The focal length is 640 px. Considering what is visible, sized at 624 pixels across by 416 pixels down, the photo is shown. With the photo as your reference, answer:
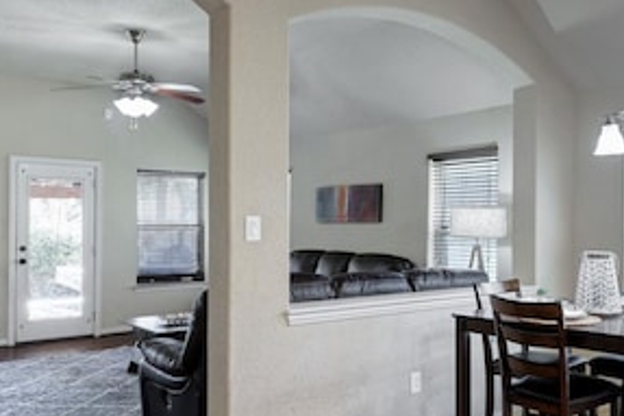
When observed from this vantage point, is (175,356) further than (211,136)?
Yes

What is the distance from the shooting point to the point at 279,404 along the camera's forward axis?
329 cm

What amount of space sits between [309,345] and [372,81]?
353 cm

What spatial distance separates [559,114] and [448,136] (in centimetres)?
170

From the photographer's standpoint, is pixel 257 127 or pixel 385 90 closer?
pixel 257 127

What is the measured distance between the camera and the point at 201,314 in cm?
374

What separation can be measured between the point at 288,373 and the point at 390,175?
3.89 metres

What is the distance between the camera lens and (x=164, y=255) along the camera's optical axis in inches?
343

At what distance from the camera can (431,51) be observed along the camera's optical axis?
5428mm

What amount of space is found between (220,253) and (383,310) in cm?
103

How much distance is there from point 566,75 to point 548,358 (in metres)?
2.25

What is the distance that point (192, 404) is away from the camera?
3.72 meters

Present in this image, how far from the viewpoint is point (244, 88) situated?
126 inches

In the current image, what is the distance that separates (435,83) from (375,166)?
1523mm

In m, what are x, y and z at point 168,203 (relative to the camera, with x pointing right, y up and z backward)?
(-1.76, 0.05, -8.75)

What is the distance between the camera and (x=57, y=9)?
534 centimetres

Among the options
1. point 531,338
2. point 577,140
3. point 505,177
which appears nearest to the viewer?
point 531,338

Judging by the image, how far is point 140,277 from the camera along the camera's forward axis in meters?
8.48

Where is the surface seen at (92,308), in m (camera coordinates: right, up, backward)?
(-2.46, -1.17, -8.07)

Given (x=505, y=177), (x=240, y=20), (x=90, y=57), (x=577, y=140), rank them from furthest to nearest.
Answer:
1. (x=90, y=57)
2. (x=505, y=177)
3. (x=577, y=140)
4. (x=240, y=20)

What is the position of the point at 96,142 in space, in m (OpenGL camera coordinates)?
(-2.43, 0.76, -8.15)

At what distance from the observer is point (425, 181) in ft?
21.1

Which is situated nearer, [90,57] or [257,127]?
[257,127]
